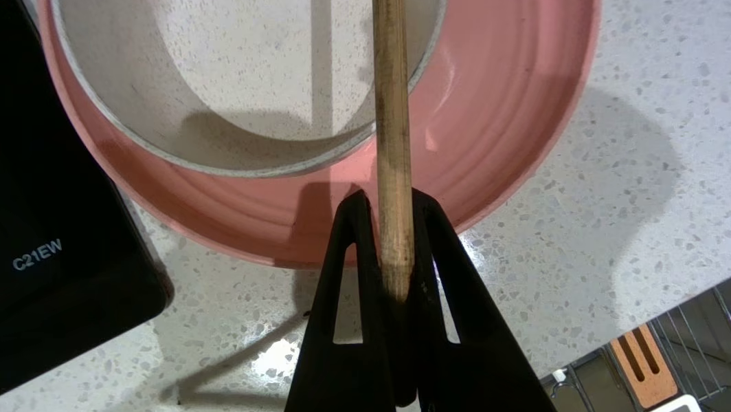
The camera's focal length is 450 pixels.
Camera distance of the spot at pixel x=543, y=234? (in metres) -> Roughly 0.19 m.
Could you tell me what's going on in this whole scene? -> A black gripper is holding a wooden stick over a pale speckled counter. Beneath the stick is a round pink dish with a whitish bowl in it, and a glossy black device marked C21EW sits to the left. Past the counter's edge at the lower right, there is a wire rack and an orange-brown slotted object.
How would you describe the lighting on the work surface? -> Bright, with glare and distinct shadows
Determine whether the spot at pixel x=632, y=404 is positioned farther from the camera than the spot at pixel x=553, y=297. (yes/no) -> yes
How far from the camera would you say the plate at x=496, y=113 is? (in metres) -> The camera is 0.19 m from the plate at x=496, y=113.
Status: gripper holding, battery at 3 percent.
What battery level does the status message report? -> The battery is reported at 3 percent.
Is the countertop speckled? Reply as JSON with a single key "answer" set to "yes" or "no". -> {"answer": "yes"}
